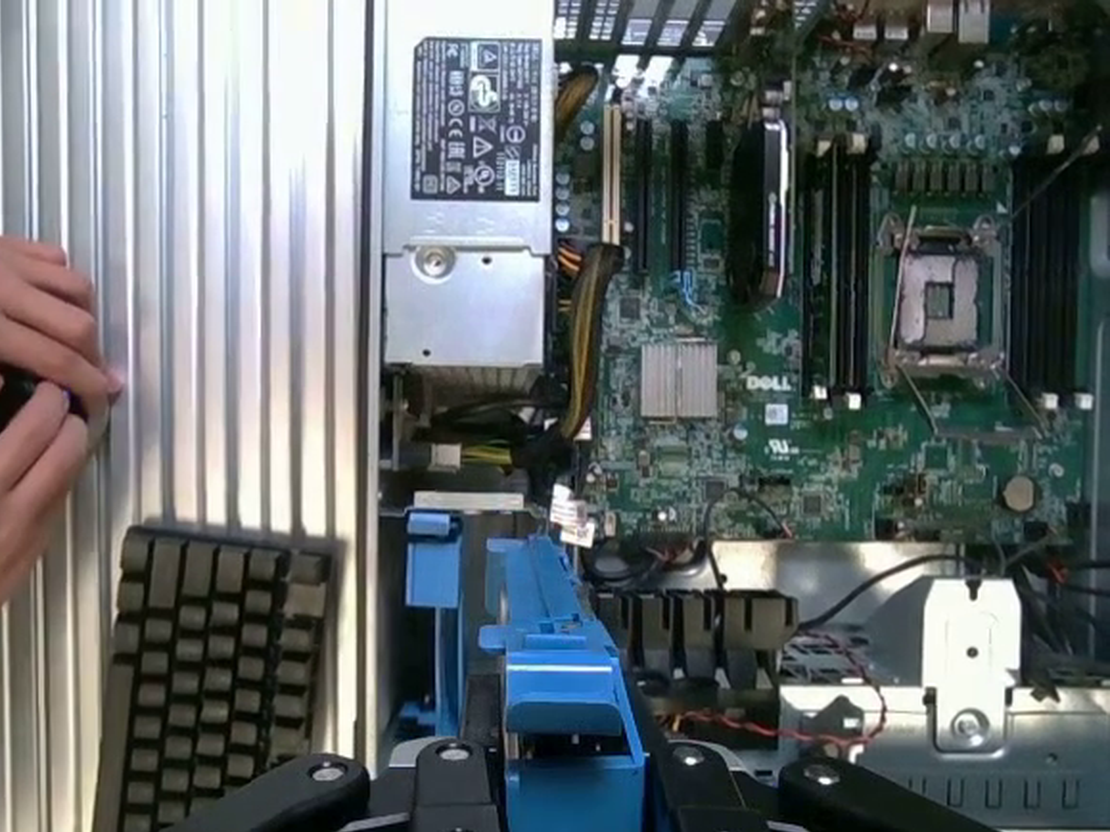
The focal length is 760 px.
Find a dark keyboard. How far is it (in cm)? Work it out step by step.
Location: (217, 631)
Endpoints: (105, 692), (311, 716)
Size in pixels = sqrt((311 - 105)^2 + (716 - 692)^2) = 207 px
Actual size ≈ 12.1 cm
Depth = focal length * actual size / size in pixels = 760 * 12.1 / 207 = 44.4 cm
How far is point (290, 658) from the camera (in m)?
0.434
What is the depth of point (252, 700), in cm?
43.2
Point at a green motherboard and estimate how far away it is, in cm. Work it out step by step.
Location: (971, 459)
Endpoints: (820, 47), (831, 539)
Size in pixels = sqrt((831 - 820)^2 + (539 - 47)^2) = 492 px
Actual size ≈ 29.1 cm
Depth = focal length * actual size / size in pixels = 760 * 29.1 / 492 = 45.0 cm
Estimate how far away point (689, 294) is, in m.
0.434
